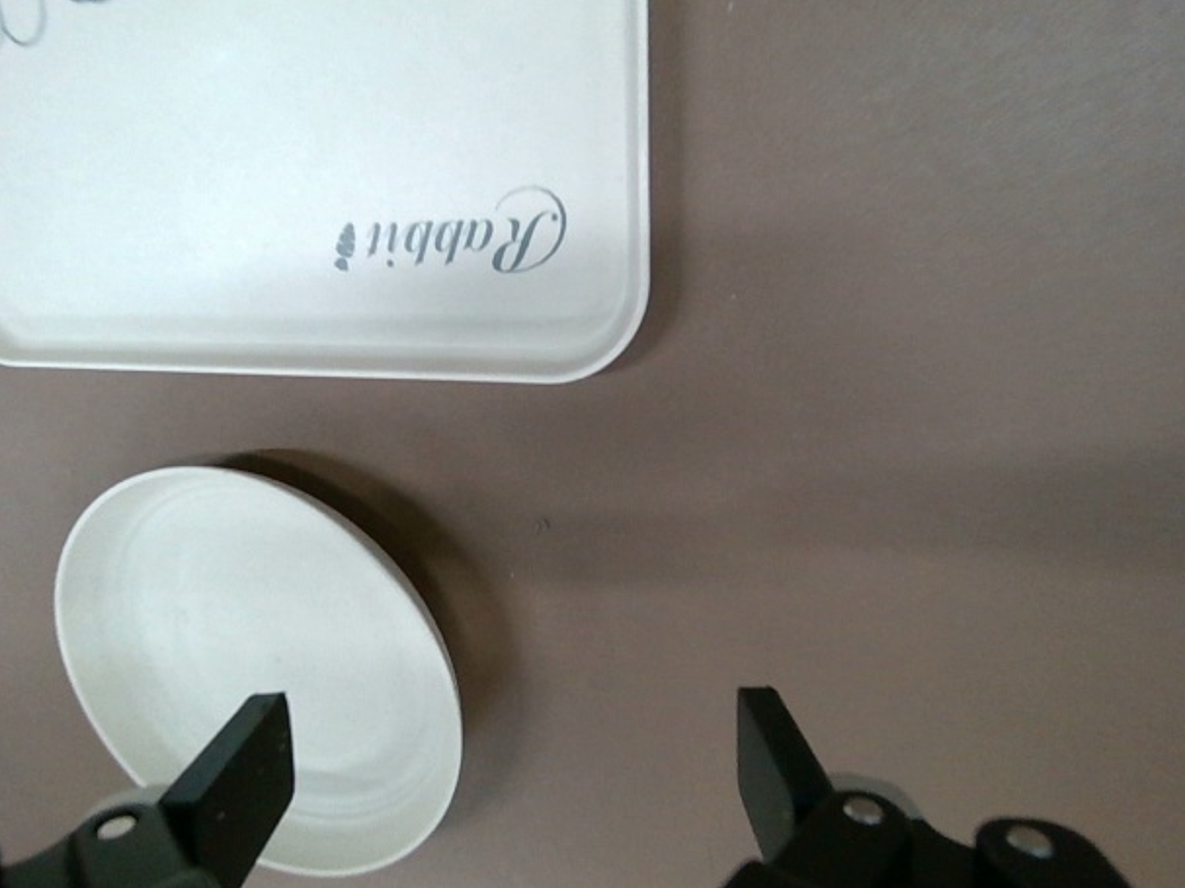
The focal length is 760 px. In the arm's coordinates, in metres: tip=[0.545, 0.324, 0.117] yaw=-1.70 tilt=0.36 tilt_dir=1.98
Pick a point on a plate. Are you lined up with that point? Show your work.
Plate: pixel (211, 586)
Going straight down, the gripper lands at: (631, 504)
Error right in the picture: about -0.190 m
Error up in the picture: about -0.061 m
Picture right, in the arm's axes = (cos(yaw), sin(yaw)) = (cos(-1.70), sin(-1.70)) = (-0.129, -0.992)
Picture up, in the arm's axes = (-sin(yaw), cos(yaw)) = (0.992, -0.129)
Move = error right * picture right + error up * picture up = -0.190 * (-0.129, -0.992) + (-0.061) * (0.992, -0.129) = (-0.036, 0.196) m
Target = tip + move = (0.545, 0.324) + (-0.036, 0.196) = (0.509, 0.520) m
Length of the move = sqrt((-0.036)^2 + 0.196^2) = 0.199 m
Lined up (within 0.02 m)? 0.199 >= 0.02, so no
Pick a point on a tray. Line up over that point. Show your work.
Tray: pixel (328, 166)
Going straight down, the gripper lands at: (631, 504)
Error right in the picture: about -0.107 m
Error up in the picture: about 0.116 m
Picture right, in the arm's axes = (cos(yaw), sin(yaw)) = (cos(-1.70), sin(-1.70)) = (-0.129, -0.992)
Picture up, in the arm's axes = (-sin(yaw), cos(yaw)) = (0.992, -0.129)
Move = error right * picture right + error up * picture up = -0.107 * (-0.129, -0.992) + 0.116 * (0.992, -0.129) = (0.129, 0.091) m
Target = tip + move = (0.545, 0.324) + (0.129, 0.091) = (0.674, 0.415) m
Length of the move = sqrt(0.129^2 + 0.091^2) = 0.158 m
Lined up already (within 0.02 m)? 0.158 >= 0.02, so no
